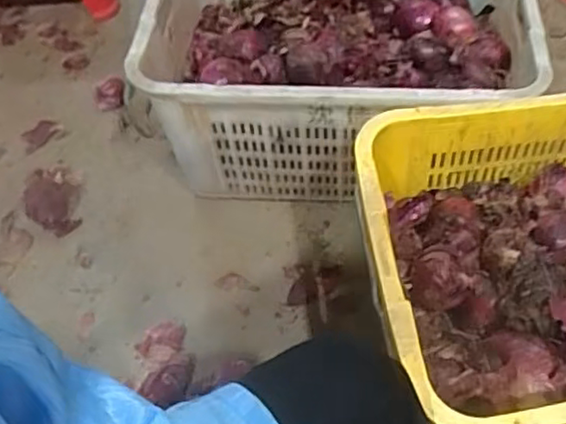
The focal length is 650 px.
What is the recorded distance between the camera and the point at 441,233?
819 millimetres

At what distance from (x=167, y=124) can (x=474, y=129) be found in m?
0.454

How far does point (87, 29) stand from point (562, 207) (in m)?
1.040

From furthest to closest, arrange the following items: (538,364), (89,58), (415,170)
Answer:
(89,58) > (415,170) > (538,364)

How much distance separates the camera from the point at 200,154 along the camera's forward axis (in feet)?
3.453

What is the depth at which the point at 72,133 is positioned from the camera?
124.9cm

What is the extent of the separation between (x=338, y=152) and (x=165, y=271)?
348 mm

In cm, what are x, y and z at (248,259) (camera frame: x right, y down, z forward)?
(-5.5, 8.0, 109.4)

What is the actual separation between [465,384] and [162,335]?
47.9 cm

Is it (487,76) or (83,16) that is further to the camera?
(83,16)

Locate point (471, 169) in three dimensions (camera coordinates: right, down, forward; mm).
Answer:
(273, -62, 912)

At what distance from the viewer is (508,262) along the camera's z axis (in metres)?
0.787

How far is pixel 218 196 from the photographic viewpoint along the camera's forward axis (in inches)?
45.46

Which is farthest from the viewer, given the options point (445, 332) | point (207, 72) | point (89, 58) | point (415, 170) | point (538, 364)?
point (89, 58)

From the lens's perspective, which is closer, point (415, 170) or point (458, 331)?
point (458, 331)

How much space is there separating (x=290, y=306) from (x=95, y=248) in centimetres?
34.5

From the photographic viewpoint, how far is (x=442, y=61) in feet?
3.375

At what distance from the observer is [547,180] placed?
2.814ft

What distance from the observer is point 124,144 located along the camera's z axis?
124.0 centimetres

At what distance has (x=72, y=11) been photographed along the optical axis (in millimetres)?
1452

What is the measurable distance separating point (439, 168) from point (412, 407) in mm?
430

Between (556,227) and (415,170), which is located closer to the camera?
(556,227)

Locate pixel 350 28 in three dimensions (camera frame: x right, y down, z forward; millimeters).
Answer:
(115, -307, 1087)
